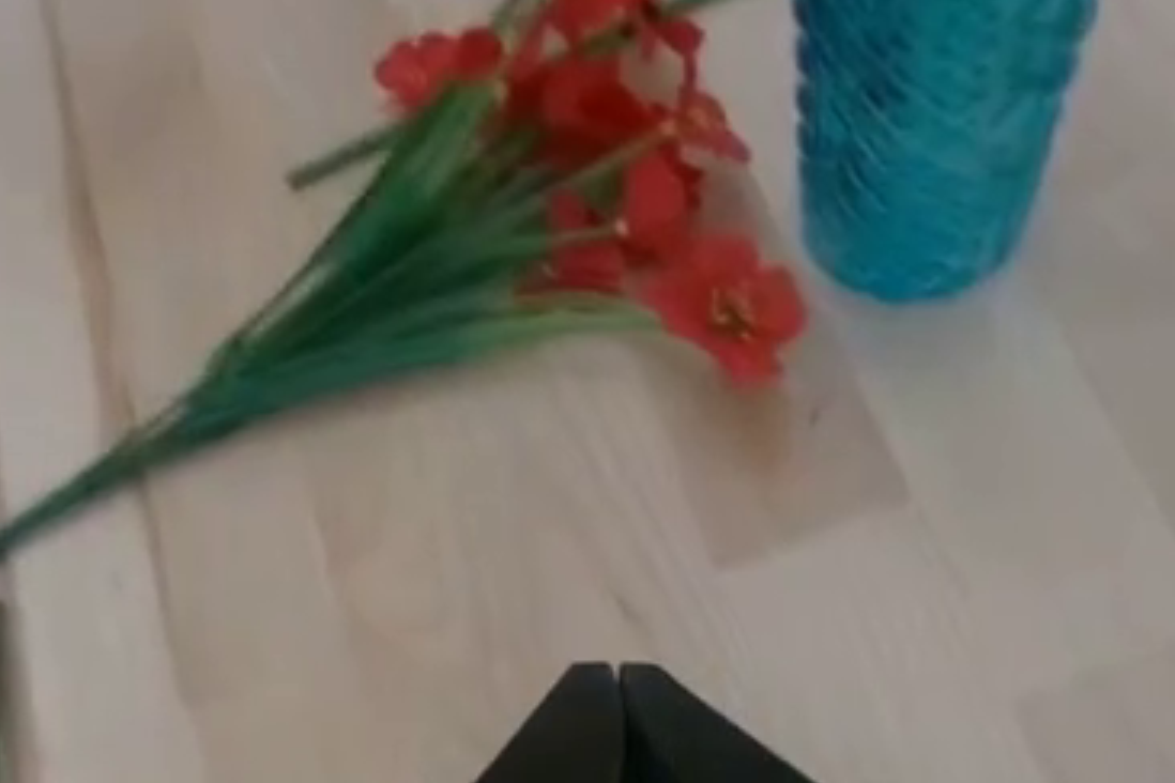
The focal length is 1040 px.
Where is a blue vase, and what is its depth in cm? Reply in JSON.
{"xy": [945, 20], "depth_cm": 16.9}
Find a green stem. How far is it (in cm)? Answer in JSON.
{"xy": [374, 142], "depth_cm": 31.1}
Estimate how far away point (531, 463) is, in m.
0.269
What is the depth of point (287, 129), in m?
0.322
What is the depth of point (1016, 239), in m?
0.246
